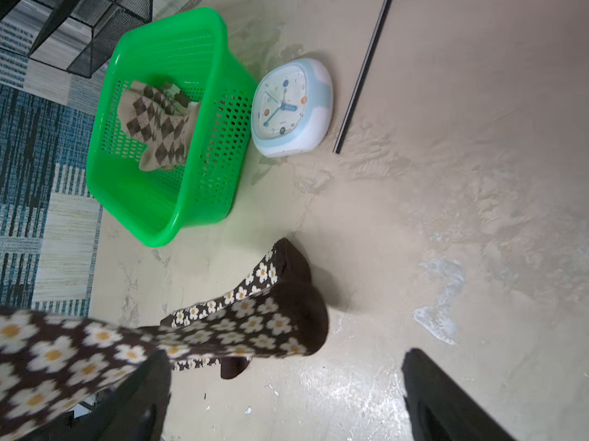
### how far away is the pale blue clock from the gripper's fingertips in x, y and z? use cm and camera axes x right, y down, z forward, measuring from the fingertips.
(0.5, -15.4, 21.0)

